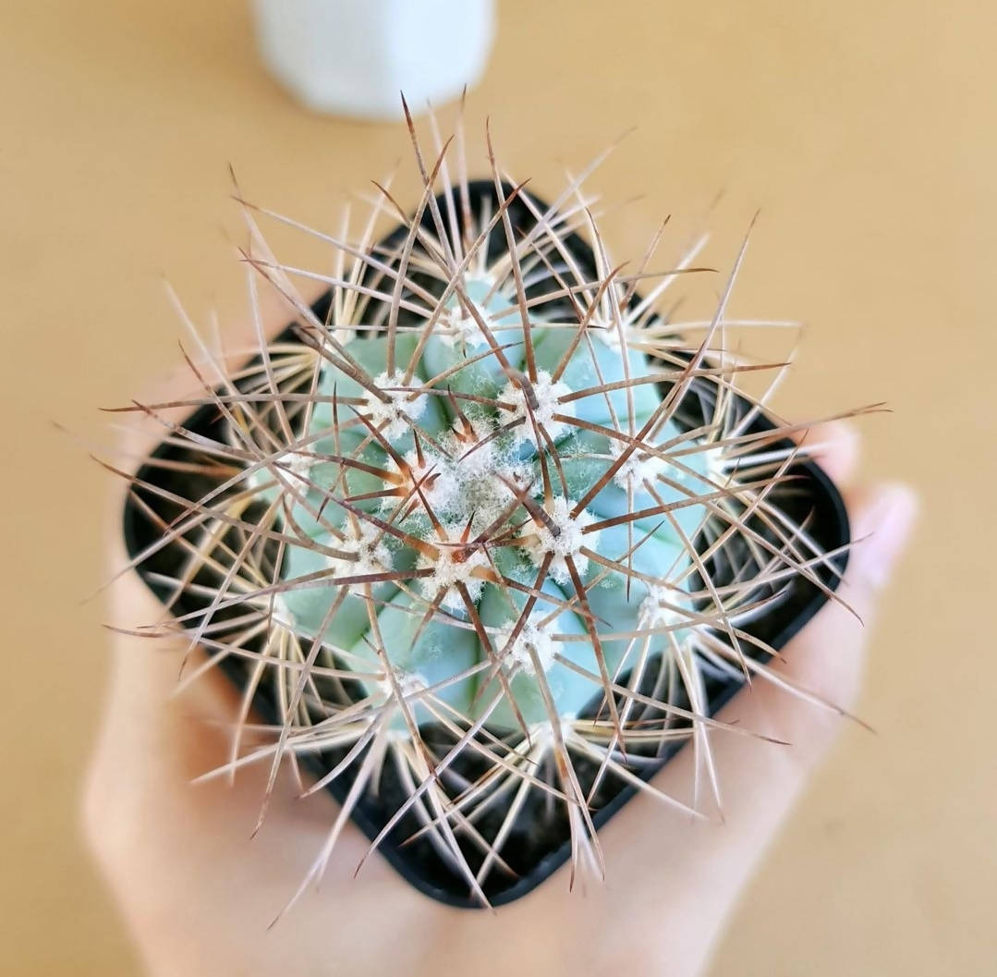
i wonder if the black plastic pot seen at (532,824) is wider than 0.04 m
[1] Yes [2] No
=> 1
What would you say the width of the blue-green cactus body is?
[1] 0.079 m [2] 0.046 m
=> 2
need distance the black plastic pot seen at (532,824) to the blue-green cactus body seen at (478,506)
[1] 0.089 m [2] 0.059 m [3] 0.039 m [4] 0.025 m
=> 2
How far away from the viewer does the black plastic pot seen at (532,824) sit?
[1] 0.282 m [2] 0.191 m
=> 2
